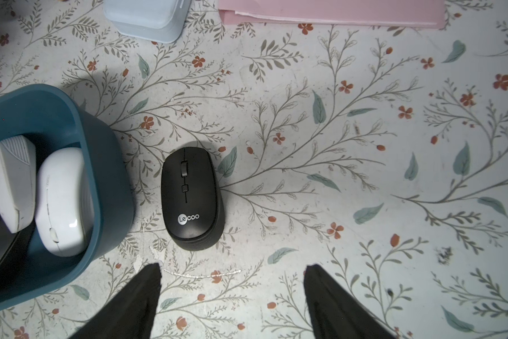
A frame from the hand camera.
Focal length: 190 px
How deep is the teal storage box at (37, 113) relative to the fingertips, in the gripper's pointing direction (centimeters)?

About 13.3 cm.

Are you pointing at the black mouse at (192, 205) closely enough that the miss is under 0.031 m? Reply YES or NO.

NO.

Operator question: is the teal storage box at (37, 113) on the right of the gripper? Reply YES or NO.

NO.

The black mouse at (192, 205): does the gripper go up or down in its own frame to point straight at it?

Down.

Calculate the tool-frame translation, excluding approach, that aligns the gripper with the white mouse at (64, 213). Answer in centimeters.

17.2 cm left; 3.8 cm down.

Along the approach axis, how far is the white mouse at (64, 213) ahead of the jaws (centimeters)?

About 8.7 cm.

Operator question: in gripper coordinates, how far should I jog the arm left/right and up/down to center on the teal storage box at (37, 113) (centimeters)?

20.3 cm left; 4.6 cm up.

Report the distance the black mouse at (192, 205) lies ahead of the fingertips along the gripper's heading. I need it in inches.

About 3.2 in.

